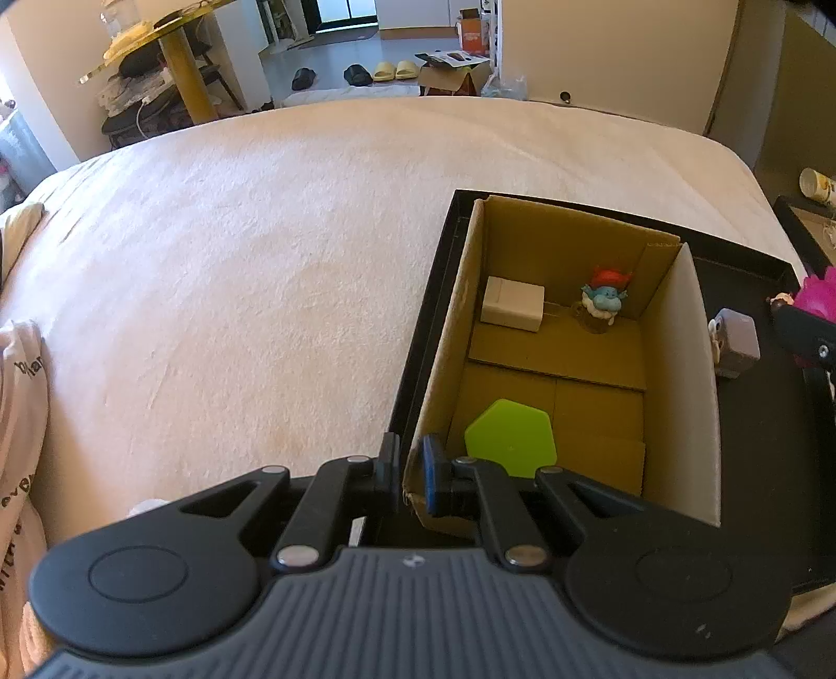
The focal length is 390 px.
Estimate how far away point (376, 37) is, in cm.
209.0
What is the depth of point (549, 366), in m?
0.280
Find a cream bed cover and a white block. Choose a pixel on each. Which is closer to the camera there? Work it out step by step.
Cream bed cover: pixel (222, 286), depth ≈ 37.1 cm
White block: pixel (515, 305), depth ≈ 28.7 cm
Depths: 28.7 < 37.1
Answer: white block
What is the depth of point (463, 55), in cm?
126.1
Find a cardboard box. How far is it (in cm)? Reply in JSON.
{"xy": [628, 397], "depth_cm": 26.2}
